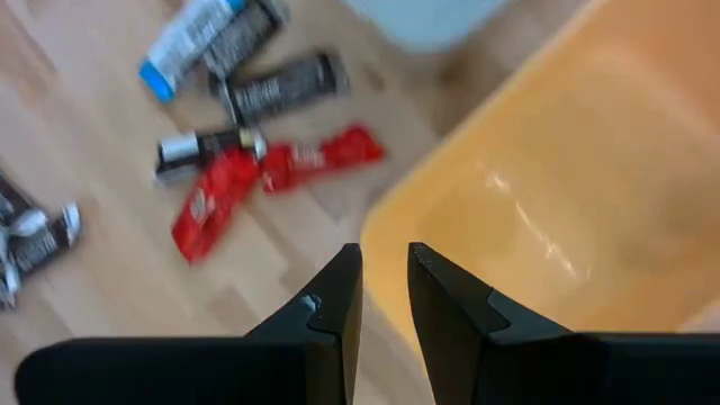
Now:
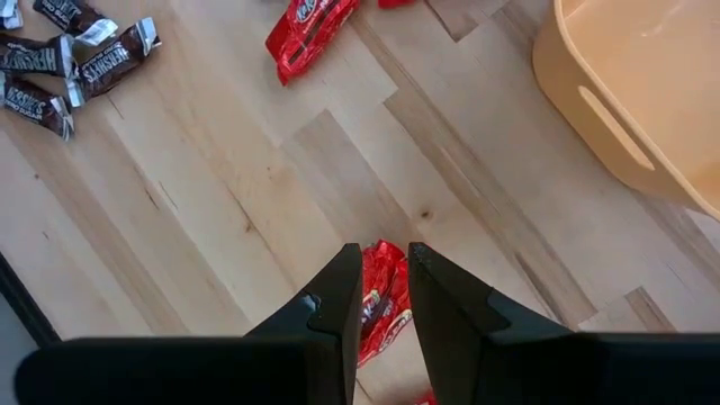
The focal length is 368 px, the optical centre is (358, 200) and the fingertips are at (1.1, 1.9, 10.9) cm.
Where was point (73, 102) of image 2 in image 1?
[9, 283]
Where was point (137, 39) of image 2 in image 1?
[64, 229]
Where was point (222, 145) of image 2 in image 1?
[143, 316]
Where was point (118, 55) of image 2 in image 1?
[47, 244]
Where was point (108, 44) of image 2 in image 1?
[39, 235]
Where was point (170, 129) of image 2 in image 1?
[97, 301]
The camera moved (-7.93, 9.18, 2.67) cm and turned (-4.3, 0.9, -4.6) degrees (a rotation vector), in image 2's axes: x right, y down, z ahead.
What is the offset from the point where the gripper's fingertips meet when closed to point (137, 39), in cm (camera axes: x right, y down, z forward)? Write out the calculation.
Same point in image 1: (64, 229)
Lens distortion: small
Without the rotation = (64, 229) rotated by (4.3, -0.9, 4.6) degrees = (54, 177)
Shift in y = 177 - 39 = 138 px
Pixels from centre = 177 - 200 = -23 px
Depth = (focal length * move down - pixels from centre * move ahead) / shift = (368 * 9.18 - (-23) * 2.67) / 138 = (3378.24 - (-61.41)) / 138 = 3439.65 / 138 = 24.9 cm
Right of the camera ≈ -15.1 cm
Down from the camera ≈ -11.0 cm
Offset = (right, down, depth) - fingertips = (-15.1, -11.0, 24.9) - (1.1, 1.9, 10.9) = (-16.2, -12.9, 14.0) cm
Between the fingers? no
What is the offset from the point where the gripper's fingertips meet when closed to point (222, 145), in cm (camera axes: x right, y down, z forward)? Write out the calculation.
Same point in image 1: (143, 316)
Lens distortion: small
Without the rotation = (143, 316) rotated by (4.3, -0.9, 4.6) degrees = (132, 270)
Shift in y = 270 - 145 = 125 px
Pixels from centre = 270 - 200 = 70 px
Depth = (focal length * move down - pixels from centre * move ahead) / shift = (368 * 9.18 - 70 * 2.67) / 125 = (3378.24 - 186.9) / 125 = 3191.34 / 125 = 25.5 cm
Right of the camera = (x - centre x) * depth / focal length = (222 - 358) * 25.5 / 368 = -9.4 cm
Down from the camera = (y - centre y) * depth / focal length = (145 - 200) * 25.5 / 368 = -3.8 cm
Offset = (right, down, depth) - fingertips = (-9.4, -3.8, 25.5) - (1.1, 1.9, 10.9) = (-10.5, -5.7, 14.6) cm
Between the fingers? no
